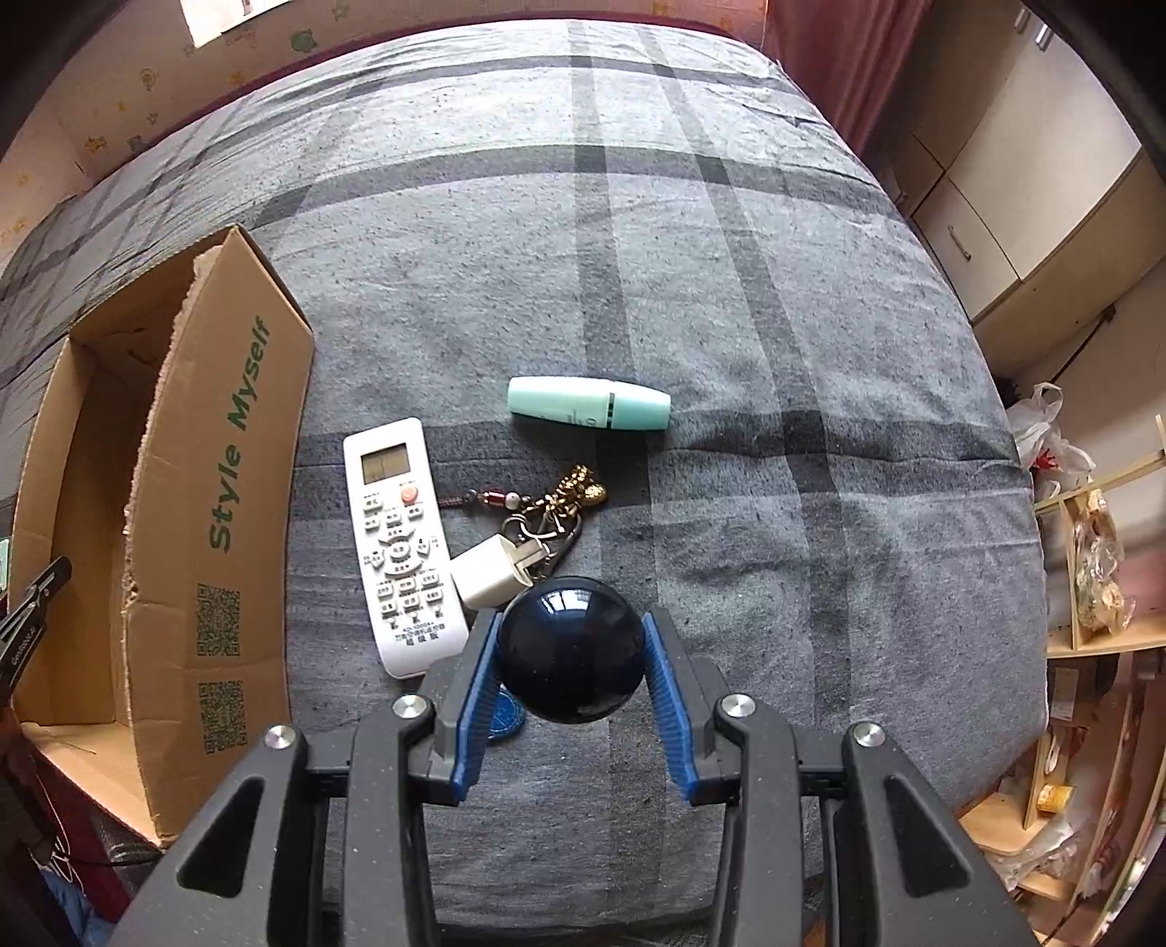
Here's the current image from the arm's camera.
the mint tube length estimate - 0.089 m
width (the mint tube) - 0.026 m
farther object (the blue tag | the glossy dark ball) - the blue tag
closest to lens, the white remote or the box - the box
